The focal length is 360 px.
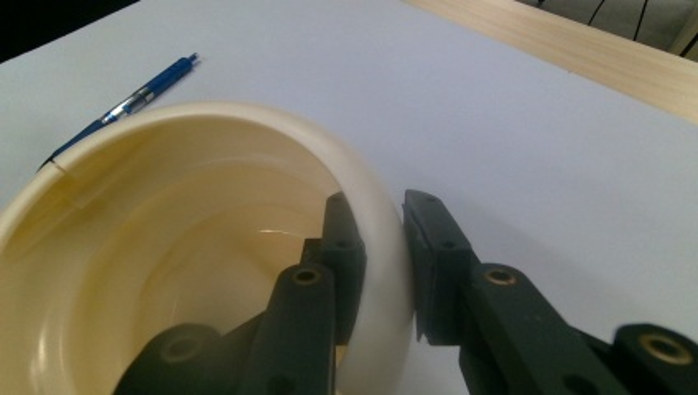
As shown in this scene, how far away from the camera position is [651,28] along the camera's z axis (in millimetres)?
1301

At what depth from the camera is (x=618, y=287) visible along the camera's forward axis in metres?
0.178

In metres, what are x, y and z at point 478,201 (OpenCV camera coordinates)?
(0.077, 0.003, 0.212)

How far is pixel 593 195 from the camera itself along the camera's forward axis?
208mm

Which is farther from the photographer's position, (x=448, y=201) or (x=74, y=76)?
(x=74, y=76)

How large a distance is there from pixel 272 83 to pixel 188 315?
7.68 inches

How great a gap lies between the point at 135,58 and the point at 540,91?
0.344m

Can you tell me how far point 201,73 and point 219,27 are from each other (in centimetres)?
6.9

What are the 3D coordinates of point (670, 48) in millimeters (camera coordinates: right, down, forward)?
(1085, -500, 1199)

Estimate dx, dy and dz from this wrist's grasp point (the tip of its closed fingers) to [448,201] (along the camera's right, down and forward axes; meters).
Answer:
(0.051, -0.004, 0.102)

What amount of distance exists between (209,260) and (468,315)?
0.421ft

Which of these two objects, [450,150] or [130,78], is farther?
[130,78]

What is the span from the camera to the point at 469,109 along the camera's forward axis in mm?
254

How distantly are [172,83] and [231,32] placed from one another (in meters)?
0.081

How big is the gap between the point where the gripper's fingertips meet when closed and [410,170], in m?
0.123

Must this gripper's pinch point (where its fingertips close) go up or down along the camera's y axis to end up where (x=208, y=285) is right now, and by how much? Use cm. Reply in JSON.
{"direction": "down", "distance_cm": 3.4}

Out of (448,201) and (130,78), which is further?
(130,78)

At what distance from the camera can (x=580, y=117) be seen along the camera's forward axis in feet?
0.792

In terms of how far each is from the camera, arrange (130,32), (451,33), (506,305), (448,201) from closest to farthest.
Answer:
(506,305), (448,201), (451,33), (130,32)

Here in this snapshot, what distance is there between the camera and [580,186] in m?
0.212

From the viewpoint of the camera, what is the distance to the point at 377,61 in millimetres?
292

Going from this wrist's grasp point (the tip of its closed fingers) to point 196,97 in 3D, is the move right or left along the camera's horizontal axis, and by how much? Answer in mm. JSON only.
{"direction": "left", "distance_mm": 130}

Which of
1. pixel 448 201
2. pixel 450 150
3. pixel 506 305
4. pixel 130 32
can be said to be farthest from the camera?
pixel 130 32

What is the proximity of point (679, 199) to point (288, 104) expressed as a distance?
0.832 feet

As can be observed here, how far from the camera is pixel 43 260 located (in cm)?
11.3

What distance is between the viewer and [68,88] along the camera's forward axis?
30.7 centimetres

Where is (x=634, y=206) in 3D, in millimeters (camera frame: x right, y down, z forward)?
(163, 6, 202)
